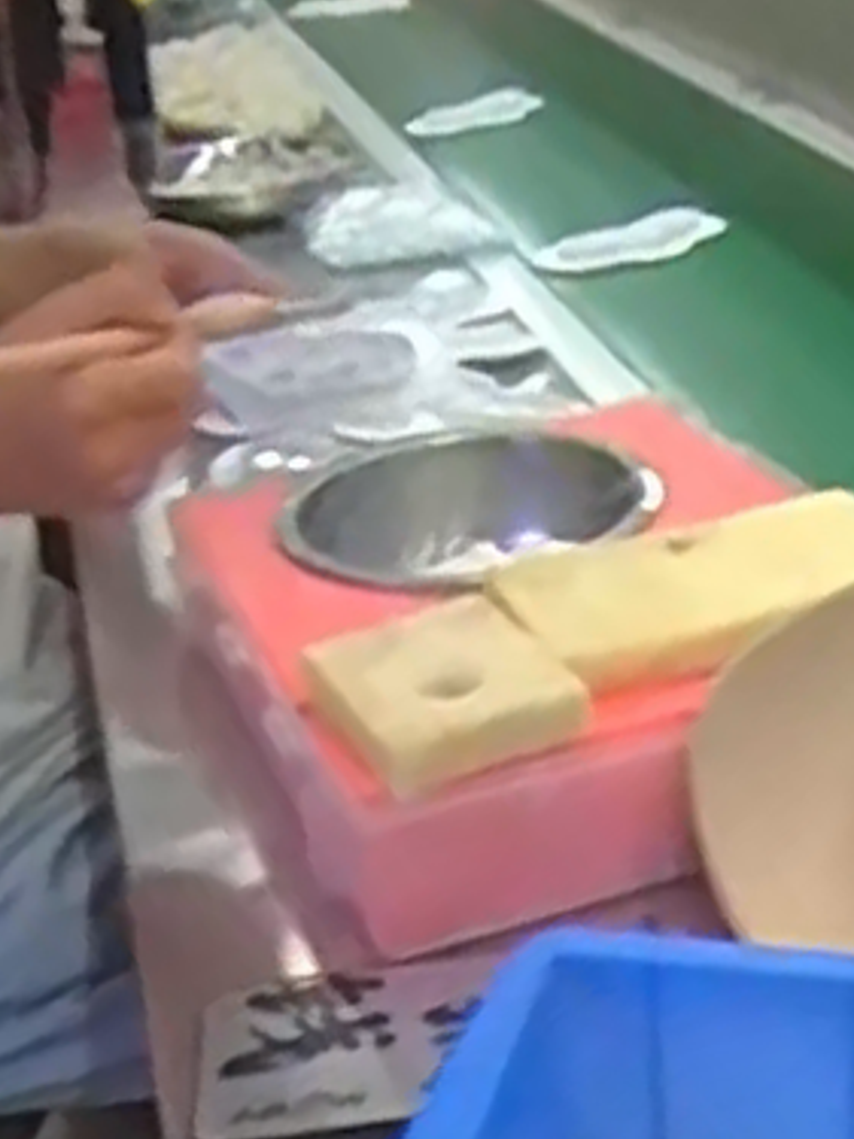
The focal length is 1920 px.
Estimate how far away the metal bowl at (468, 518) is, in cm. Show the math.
Edges: (289, 556), (647, 466)
Real span: about 16.4 cm
Span in pixels = sqrt((647 - 289)^2 + (556 - 466)^2) = 369 px
Depth = focal length * real span / span in pixels = 1920 * 16.4 / 369 = 85.3 cm
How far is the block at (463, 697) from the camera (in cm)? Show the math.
Edges: (337, 732), (554, 656)
Real span: about 8.0 cm
Span in pixels = sqrt((554 - 337)^2 + (732 - 656)^2) = 230 px
Depth = focal length * real span / span in pixels = 1920 * 8.0 / 230 = 66.8 cm
